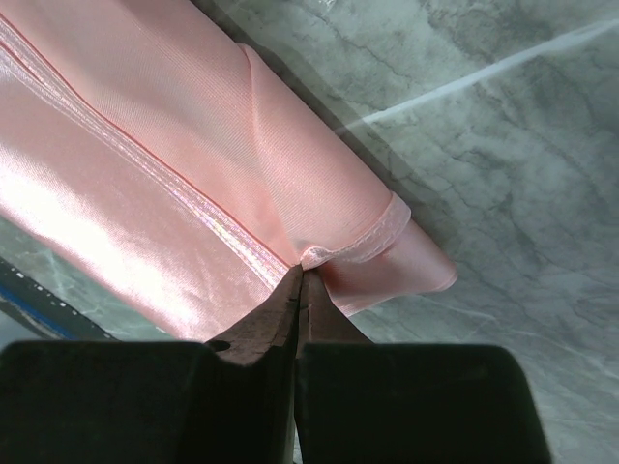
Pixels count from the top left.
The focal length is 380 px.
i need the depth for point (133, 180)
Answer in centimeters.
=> 15.7
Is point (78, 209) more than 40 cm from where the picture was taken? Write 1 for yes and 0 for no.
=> 0
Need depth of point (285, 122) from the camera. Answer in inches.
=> 4.2
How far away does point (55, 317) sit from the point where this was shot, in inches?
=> 12.6
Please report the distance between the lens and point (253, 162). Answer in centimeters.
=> 12.2
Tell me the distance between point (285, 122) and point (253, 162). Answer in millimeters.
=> 21
